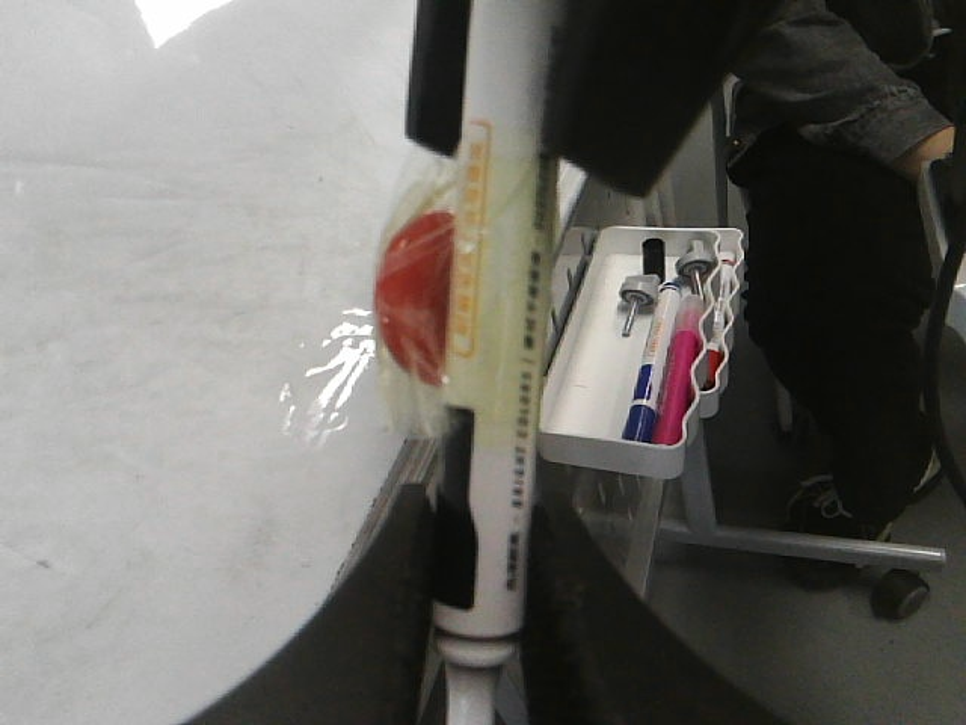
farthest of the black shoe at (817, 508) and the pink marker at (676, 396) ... the black shoe
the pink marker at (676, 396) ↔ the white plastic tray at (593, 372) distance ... 6.2 cm
